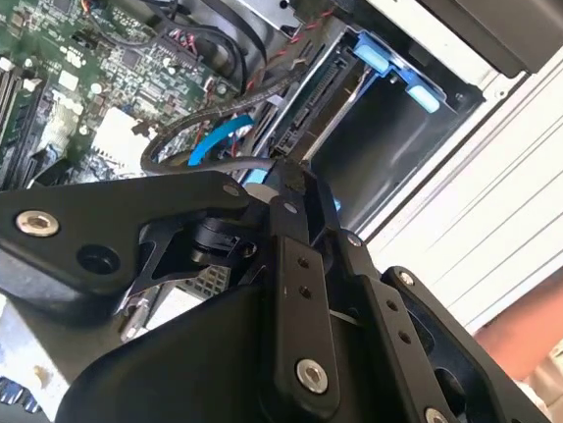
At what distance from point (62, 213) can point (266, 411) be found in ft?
0.169

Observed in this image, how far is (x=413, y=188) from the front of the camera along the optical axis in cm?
19.1

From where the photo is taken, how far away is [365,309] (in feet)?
0.302

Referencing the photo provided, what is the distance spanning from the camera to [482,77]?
0.522 ft

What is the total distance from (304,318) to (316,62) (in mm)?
144

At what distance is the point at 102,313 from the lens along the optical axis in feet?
0.225

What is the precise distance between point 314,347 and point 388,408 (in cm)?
1.8

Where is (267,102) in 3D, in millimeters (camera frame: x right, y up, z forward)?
(-9, 69, 247)

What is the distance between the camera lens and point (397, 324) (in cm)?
8.6

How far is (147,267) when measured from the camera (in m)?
0.091

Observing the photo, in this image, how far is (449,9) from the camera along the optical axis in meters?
0.146

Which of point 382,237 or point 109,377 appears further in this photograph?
point 382,237

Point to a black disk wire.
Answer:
(234, 164)

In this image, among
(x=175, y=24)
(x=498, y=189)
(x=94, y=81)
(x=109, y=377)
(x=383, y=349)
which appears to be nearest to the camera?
(x=109, y=377)

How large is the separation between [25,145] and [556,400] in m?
0.723

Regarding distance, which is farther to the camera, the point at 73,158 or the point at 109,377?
the point at 73,158

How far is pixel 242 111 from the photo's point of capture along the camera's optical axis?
0.849 feet

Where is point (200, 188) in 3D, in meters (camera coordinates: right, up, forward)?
(-0.021, 0.006, 0.104)
